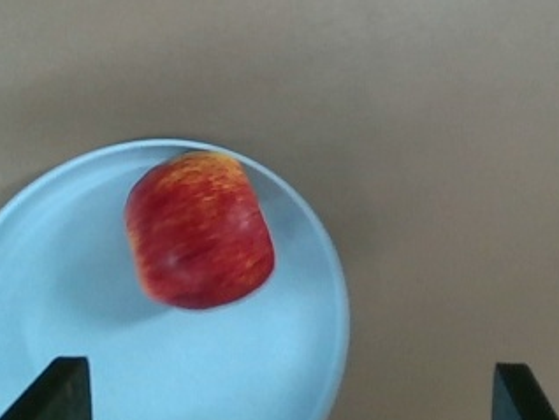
Input: Would the apple at pixel (x=203, y=252) make it through a 0.03 metres-wide passage? True or false?
Output: false
